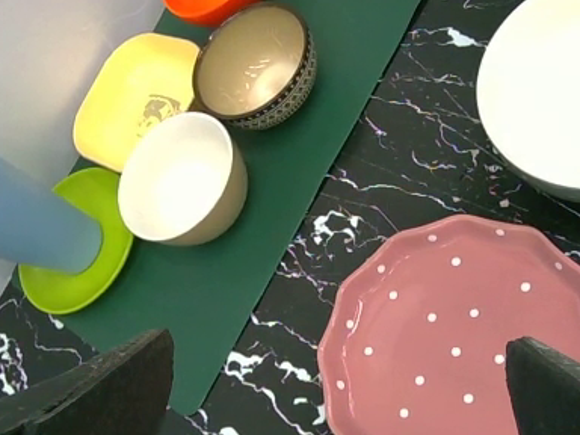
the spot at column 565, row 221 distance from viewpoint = 390 millimetres
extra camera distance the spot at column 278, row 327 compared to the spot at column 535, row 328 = 105 millimetres
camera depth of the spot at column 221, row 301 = 503 millimetres
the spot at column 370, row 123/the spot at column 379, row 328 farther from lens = the spot at column 370, row 123
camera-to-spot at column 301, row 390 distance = 439 millimetres
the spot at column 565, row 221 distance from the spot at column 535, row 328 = 80 millimetres
